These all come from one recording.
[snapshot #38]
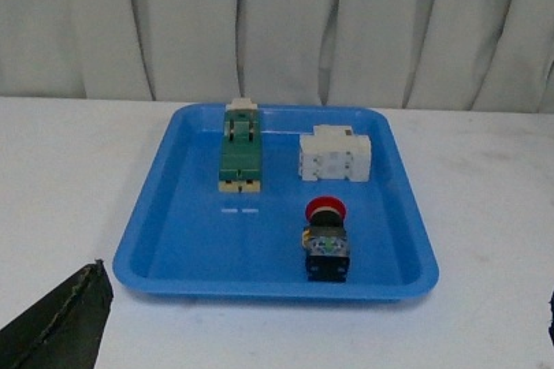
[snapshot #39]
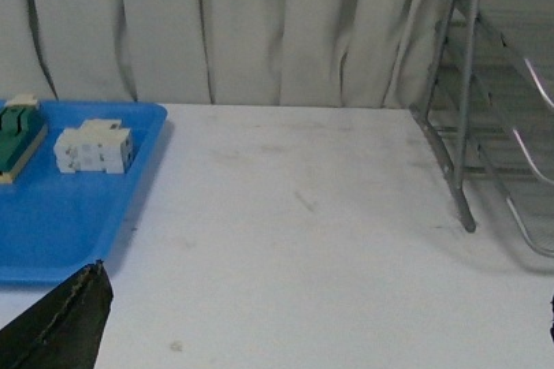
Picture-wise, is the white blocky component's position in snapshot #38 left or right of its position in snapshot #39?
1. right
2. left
1
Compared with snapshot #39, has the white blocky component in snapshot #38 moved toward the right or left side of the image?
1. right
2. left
1
